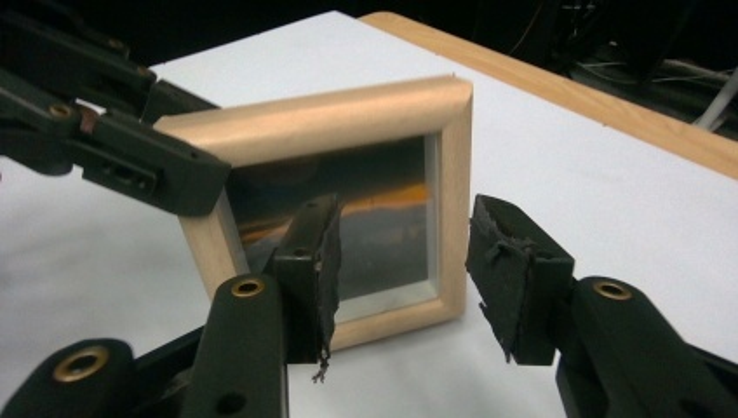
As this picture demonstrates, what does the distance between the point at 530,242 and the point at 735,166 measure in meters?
0.383

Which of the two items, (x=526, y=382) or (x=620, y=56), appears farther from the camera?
(x=620, y=56)

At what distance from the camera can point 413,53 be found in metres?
0.445

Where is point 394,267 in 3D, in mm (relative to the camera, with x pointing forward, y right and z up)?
(178, 12, -28)

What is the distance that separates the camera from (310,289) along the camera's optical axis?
0.232 feet

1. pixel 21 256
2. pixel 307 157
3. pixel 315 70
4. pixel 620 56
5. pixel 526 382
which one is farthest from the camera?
pixel 620 56

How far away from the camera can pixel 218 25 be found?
0.749m

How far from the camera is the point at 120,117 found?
0.111 meters

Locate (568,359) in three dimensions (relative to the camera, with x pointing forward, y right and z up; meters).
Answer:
(0.068, 0.036, -0.027)

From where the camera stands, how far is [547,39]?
4.602ft

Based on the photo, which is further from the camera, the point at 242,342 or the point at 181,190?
the point at 181,190

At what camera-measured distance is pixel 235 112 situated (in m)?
0.137

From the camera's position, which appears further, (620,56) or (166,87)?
(620,56)

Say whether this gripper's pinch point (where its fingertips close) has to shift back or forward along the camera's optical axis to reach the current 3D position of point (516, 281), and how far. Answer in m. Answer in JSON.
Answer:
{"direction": "back", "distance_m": 0.039}

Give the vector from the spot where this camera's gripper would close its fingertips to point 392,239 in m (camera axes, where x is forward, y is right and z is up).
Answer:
(0.057, 0.002, -0.007)

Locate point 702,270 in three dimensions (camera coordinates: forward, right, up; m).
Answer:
(0.228, 0.203, -0.038)

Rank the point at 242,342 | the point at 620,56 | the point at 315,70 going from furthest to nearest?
the point at 620,56 → the point at 315,70 → the point at 242,342

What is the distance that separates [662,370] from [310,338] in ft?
0.180

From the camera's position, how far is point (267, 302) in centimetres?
6.4

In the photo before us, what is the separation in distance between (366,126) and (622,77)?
185.4cm

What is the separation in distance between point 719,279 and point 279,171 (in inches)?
10.32

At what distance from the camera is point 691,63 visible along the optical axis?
5.304 ft

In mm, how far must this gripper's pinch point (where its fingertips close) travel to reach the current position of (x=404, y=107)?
46

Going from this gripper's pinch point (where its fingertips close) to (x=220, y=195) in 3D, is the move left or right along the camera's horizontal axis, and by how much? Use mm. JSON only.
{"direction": "left", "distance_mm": 58}

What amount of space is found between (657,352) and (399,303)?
0.137 m

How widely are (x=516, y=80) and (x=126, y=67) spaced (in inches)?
15.92

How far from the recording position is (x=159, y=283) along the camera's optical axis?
22.7cm
